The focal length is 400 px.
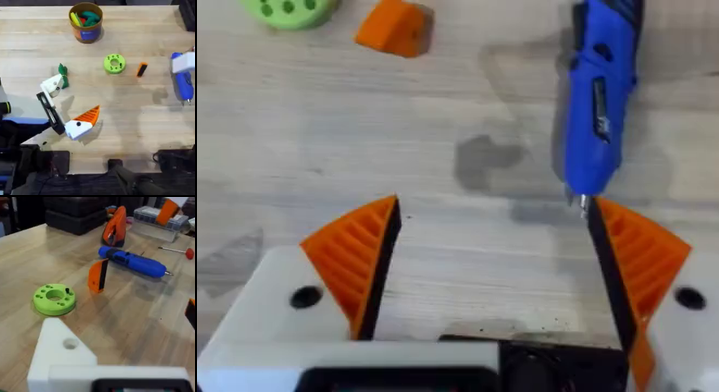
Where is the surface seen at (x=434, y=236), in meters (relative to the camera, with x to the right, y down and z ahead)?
(-0.023, 0.041, 0.401)

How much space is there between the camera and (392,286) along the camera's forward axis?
1.393ft

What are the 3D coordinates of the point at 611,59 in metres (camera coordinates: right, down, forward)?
(0.117, -0.104, 0.292)

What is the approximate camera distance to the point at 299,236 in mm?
423

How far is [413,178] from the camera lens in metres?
0.386

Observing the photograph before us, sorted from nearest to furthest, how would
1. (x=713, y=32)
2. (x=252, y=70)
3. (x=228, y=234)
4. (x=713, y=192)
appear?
(x=713, y=32), (x=713, y=192), (x=252, y=70), (x=228, y=234)

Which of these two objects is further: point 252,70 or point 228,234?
point 228,234

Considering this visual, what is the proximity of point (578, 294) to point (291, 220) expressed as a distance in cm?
29.9

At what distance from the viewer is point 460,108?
0.360 meters

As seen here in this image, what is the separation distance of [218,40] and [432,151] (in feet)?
0.705

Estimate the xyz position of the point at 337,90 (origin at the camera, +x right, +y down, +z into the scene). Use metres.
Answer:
(-0.109, -0.097, 0.372)

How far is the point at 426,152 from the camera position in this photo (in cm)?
37.7

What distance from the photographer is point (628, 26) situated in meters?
0.287

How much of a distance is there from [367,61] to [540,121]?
16.3cm

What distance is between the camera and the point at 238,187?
1.366 ft

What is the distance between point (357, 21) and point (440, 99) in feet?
0.319

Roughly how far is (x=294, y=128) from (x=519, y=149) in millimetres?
213

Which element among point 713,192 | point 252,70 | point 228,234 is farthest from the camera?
point 228,234

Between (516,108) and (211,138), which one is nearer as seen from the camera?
(516,108)

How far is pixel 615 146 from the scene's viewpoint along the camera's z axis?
309 mm

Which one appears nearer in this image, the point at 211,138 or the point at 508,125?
the point at 508,125

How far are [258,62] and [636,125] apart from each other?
34.5 centimetres

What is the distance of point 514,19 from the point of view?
33.1 centimetres
